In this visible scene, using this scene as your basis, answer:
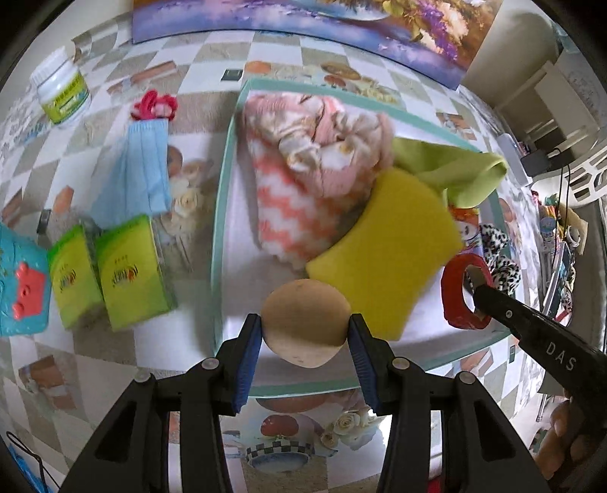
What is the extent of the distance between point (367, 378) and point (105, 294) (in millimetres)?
151

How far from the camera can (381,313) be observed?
13.0 centimetres

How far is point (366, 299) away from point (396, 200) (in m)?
0.063

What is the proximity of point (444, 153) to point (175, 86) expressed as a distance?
0.270 metres

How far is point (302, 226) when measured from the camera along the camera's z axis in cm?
14.5

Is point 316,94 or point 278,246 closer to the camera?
point 278,246

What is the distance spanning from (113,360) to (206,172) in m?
0.159

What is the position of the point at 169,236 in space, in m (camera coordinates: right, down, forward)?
(-0.093, -0.017, 0.143)

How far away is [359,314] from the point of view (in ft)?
0.379

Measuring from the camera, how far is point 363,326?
4.11 inches

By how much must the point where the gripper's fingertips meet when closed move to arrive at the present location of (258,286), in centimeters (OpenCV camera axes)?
(-2.8, -1.8, 1.7)

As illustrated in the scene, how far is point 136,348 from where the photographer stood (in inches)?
4.80

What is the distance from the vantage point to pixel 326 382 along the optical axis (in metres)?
0.130

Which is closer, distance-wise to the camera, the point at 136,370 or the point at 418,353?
the point at 136,370

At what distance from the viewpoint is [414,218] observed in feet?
0.430

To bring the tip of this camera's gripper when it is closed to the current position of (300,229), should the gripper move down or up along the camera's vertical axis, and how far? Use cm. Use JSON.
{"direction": "up", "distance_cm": 5.4}

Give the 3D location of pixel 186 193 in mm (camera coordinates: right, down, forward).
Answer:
(-85, -49, 151)

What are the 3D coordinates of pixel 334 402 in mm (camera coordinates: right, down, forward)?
(23, 103, 146)

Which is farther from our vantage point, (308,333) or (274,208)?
(274,208)

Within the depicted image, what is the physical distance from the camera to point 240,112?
0.143 metres

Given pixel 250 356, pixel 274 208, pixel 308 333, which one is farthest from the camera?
pixel 274 208

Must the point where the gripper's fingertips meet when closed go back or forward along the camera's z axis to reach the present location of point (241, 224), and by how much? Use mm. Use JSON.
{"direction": "forward", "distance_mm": 22}

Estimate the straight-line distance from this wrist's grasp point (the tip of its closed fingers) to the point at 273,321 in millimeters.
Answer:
22

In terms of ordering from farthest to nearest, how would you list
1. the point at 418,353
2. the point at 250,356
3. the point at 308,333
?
1. the point at 418,353
2. the point at 308,333
3. the point at 250,356

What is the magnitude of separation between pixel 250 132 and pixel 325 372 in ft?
0.561

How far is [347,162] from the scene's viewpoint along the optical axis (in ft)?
0.393

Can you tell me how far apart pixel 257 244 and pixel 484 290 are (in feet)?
0.549
